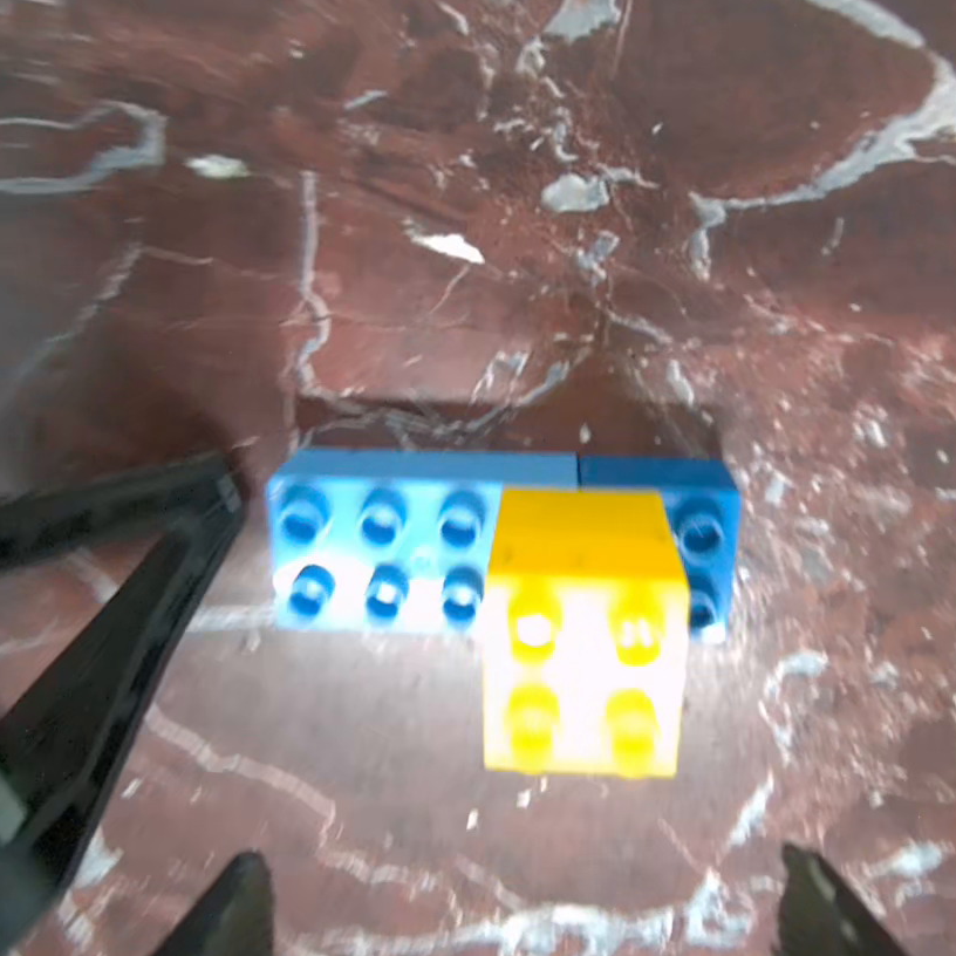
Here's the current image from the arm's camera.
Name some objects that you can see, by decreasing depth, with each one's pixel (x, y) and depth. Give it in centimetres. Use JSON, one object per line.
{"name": "blue toy brick", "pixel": [702, 499], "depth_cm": 16.2}
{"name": "blue toy brick", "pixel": [361, 539], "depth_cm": 16.0}
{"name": "yellow toy brick", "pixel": [584, 636], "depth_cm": 12.3}

